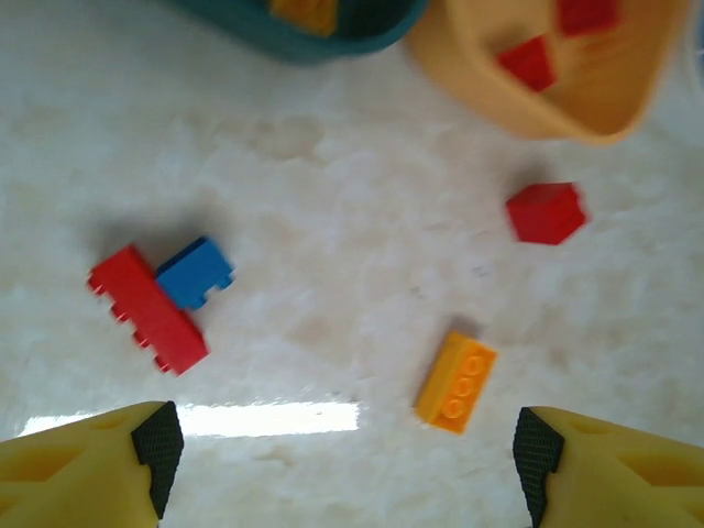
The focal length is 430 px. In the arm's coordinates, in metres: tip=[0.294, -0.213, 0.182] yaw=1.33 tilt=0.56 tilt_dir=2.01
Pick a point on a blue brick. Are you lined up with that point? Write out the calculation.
Blue brick: at (199, 268)
Spot straight below the gripper: (218, 298)
Gap right in the picture ≈ -0.013 m
Gap up in the picture ≈ 0.021 m
Picture right, in the arm's axes = (cos(yaw), sin(yaw)) = (cos(1.33), sin(1.33)) = (0.238, 0.971)
Picture up, in the arm's axes = (-sin(yaw), cos(yaw)) = (-0.971, 0.238)
Move = gap right × picture right + gap up × picture up = -0.013 × (0.238, 0.971) + 0.021 × (-0.971, 0.238) = (-0.023, -0.008) m
Goal = tip + move = (0.294, -0.213) + (-0.023, -0.008) = (0.271, -0.221) m
Distance to move = √((-0.023)² + (-0.008)²) = 0.024 m
Lined up (within 0.02 m)? 0.024 ≥ 0.02, so no
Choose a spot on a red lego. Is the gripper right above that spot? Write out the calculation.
Red lego: at (123, 275)
Spot straight below the gripper: (218, 298)
Gap right in the picture ≈ -0.046 m
Gap up in the picture ≈ 0.020 m
Picture right, in the arm's axes = (cos(yaw), sin(yaw)) = (cos(1.33), sin(1.33)) = (0.238, 0.971)
Picture up, in the arm's axes = (-sin(yaw), cos(yaw)) = (-0.971, 0.238)
Move = gap right × picture right + gap up × picture up = -0.046 × (0.238, 0.971) + 0.020 × (-0.971, 0.238) = (-0.030, -0.040) m
Goal = tip + move = (0.294, -0.213) + (-0.030, -0.040) = (0.264, -0.253) m
Distance to move = √((-0.030)² + (-0.040)²) = 0.050 m
Lined up (within 0.02 m)? 0.050 ≥ 0.02, so no
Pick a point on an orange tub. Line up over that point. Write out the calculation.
Orange tub: at (607, 70)
Spot straight below the gripper: (218, 298)
Gap right in the picture ≈ 0.254 m
Gap up in the picture ≈ 0.146 m
Picture right, in the arm's axes = (cos(yaw), sin(yaw)) = (cos(1.33), sin(1.33)) = (0.238, 0.971)
Picture up, in the arm's axes = (-sin(yaw), cos(yaw)) = (-0.971, 0.238)
Move = gap right × picture right + gap up × picture up = 0.254 × (0.238, 0.971) + 0.146 × (-0.971, 0.238) = (-0.081, 0.281) m
Goal = tip + move = (0.294, -0.213) + (-0.081, 0.281) = (0.213, 0.068) m
Distance to move = √((-0.081)² + 0.281²) = 0.292 m
Lined up before the move (within 0.02 m)? 0.292 ≥ 0.02, so no
